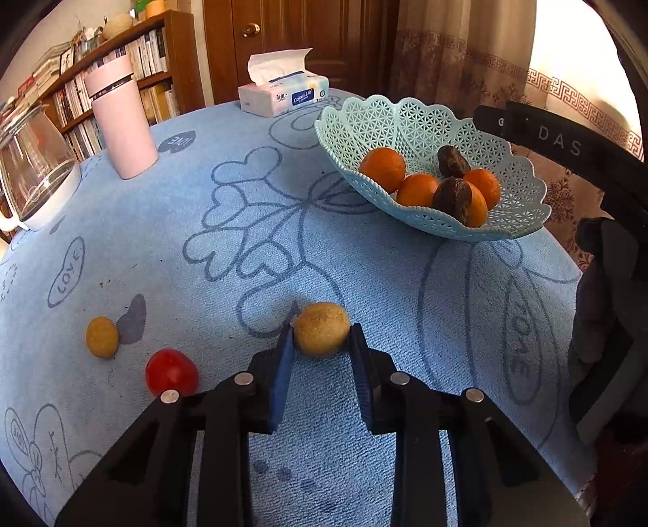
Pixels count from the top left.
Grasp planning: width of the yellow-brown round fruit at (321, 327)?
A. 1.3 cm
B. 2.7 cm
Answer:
B
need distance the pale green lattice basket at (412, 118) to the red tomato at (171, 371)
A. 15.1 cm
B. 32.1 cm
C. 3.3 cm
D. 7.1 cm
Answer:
B
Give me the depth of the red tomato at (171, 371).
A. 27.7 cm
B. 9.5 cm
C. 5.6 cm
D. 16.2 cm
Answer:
B
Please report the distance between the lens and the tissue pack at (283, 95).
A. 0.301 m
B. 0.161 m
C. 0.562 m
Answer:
A
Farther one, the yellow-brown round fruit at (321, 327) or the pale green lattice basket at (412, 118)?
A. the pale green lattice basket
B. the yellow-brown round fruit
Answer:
A
